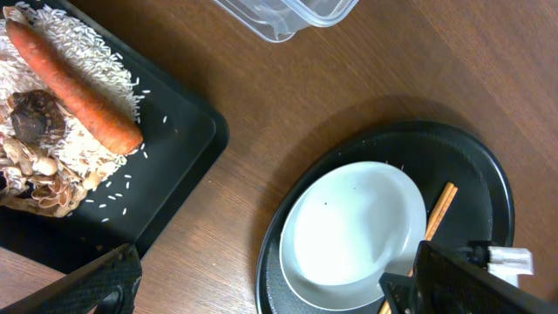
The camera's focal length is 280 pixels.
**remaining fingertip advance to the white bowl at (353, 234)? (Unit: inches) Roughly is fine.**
8 in

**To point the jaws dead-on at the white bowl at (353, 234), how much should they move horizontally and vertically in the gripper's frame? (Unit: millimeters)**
right: 90 mm; down: 163 mm

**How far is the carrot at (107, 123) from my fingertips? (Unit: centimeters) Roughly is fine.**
20 cm

